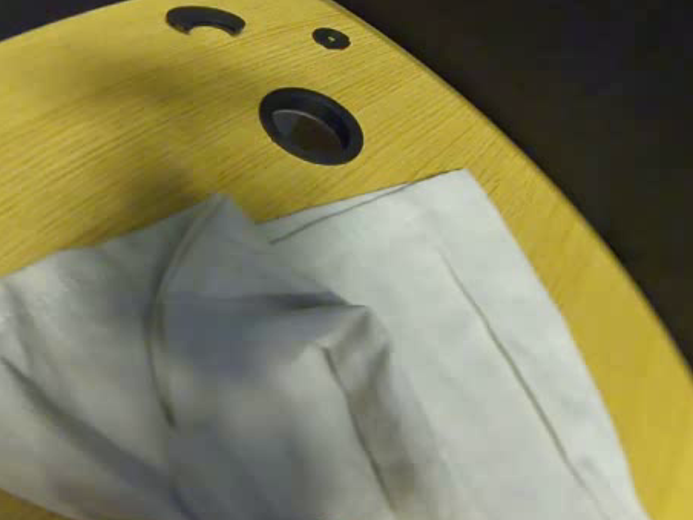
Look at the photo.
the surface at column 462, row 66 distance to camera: 31 centimeters
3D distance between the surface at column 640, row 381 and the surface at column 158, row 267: 32 centimeters
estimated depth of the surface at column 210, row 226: 18 centimeters
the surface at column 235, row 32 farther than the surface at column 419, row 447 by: 9 centimeters
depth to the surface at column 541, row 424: 22 centimeters
